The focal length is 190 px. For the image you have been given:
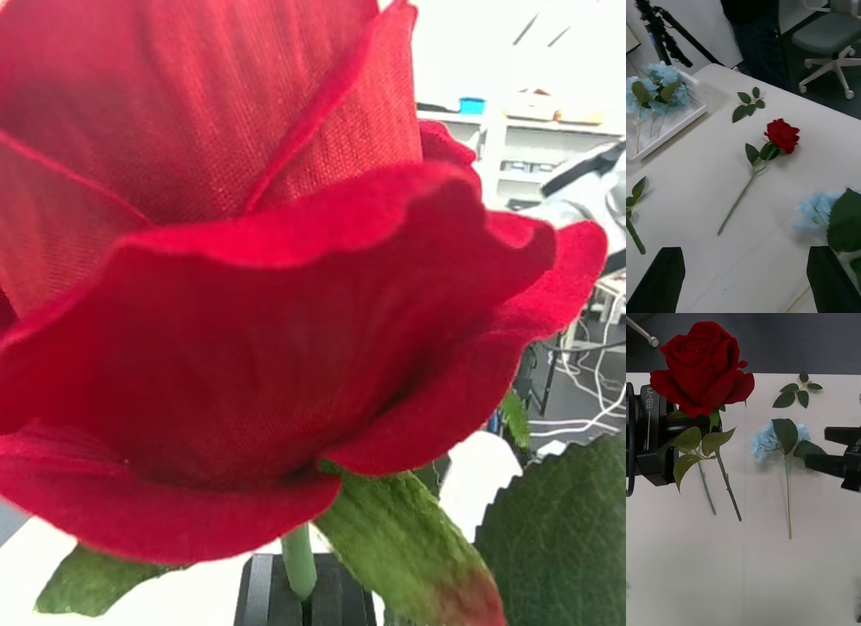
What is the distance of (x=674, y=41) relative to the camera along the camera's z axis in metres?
1.024

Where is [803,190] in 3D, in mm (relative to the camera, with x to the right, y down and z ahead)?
(136, 73, 418)

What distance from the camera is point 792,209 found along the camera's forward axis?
40.1 cm

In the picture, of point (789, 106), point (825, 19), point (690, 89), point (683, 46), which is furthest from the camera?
point (683, 46)

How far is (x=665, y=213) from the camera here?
50.6 cm

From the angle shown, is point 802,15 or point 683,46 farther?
point 802,15

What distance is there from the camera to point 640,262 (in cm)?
44.2

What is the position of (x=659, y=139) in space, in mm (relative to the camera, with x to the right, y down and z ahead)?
(-280, -62, 656)

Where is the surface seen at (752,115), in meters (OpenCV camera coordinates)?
(0.038, -0.138, 0.631)

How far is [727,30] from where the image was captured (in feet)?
7.313

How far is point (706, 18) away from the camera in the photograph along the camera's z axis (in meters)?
2.057

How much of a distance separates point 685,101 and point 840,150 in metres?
0.612

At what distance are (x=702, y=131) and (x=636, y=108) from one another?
0.304 metres

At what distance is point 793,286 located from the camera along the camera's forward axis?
1.054 ft

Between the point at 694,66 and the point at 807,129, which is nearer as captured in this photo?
the point at 807,129

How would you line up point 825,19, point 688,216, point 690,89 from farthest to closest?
point 825,19, point 690,89, point 688,216

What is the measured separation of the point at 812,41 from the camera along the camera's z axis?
4.334 feet

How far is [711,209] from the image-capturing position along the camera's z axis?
18.31 inches

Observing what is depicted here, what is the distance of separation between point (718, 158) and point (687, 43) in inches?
77.58

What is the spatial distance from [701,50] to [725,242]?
120.0 cm

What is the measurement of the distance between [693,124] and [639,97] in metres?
0.222

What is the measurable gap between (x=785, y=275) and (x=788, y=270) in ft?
0.037

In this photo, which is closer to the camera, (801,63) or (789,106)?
(789,106)
